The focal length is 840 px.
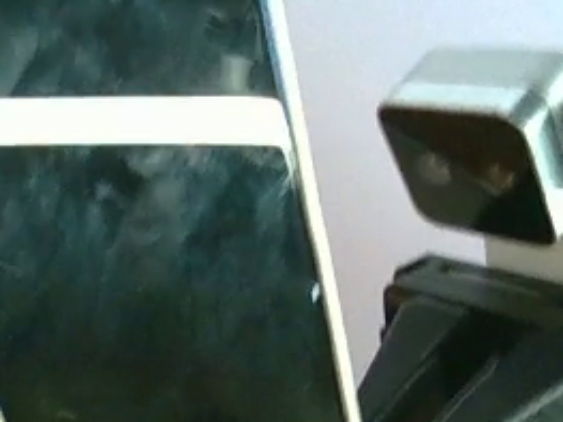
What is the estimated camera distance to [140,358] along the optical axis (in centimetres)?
14.7

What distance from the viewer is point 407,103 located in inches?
8.34

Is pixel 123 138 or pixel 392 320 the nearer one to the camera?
pixel 123 138

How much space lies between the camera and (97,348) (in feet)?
0.47

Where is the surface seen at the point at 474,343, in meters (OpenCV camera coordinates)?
(0.051, 0.036, 0.230)

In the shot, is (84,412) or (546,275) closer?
(84,412)

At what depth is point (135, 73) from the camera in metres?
0.14

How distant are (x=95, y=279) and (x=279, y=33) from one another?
0.05 m

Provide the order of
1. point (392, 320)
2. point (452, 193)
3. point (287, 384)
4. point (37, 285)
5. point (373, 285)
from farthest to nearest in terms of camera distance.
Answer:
point (373, 285) > point (392, 320) > point (452, 193) > point (287, 384) > point (37, 285)

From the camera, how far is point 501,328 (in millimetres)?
225

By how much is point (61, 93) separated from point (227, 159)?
0.108 ft

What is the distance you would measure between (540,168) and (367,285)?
1.884 feet

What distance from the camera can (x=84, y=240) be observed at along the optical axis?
0.452 ft

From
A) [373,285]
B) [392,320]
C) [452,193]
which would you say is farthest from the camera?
[373,285]

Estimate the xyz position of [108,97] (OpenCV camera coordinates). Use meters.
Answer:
(-0.028, -0.018, 0.138)

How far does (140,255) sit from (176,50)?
3.5 centimetres

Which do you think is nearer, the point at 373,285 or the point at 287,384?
the point at 287,384

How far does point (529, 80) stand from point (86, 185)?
0.11 meters

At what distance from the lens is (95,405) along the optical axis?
14.2 cm

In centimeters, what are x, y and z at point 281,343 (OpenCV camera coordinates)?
(0.0, 2.6, 16.4)

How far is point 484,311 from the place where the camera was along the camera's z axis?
0.748 ft

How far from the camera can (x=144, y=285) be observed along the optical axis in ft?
0.48
